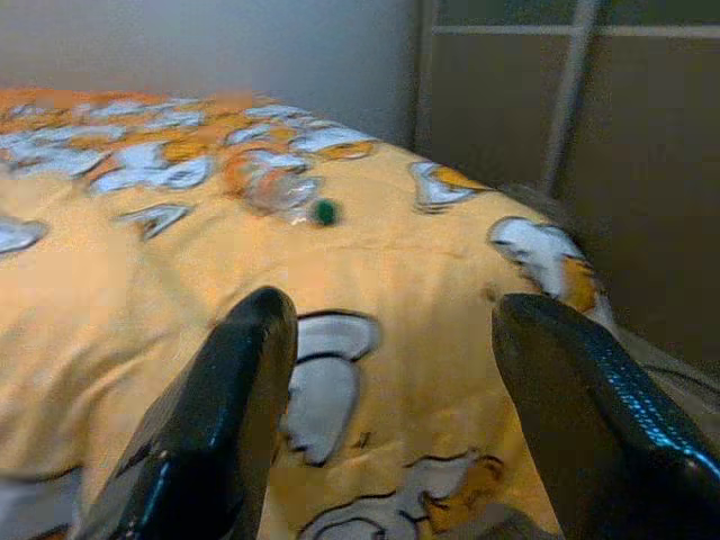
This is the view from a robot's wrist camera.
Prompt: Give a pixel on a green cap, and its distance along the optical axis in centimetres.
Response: x=325, y=212, 53.5 cm

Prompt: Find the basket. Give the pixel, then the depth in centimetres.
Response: I can't find the basket in this picture.

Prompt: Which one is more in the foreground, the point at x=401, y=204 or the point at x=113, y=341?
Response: The point at x=113, y=341.

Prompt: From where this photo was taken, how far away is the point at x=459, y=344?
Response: 50.5 cm.

